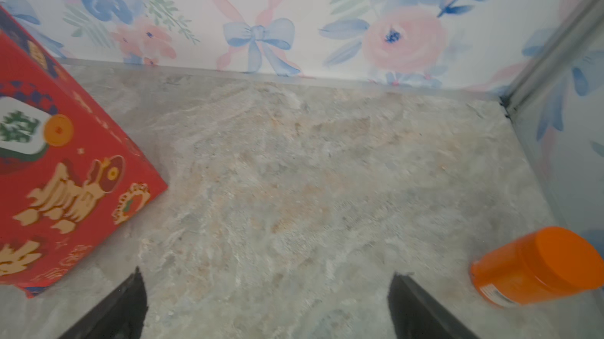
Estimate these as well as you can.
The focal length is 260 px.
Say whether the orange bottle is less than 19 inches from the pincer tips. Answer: yes
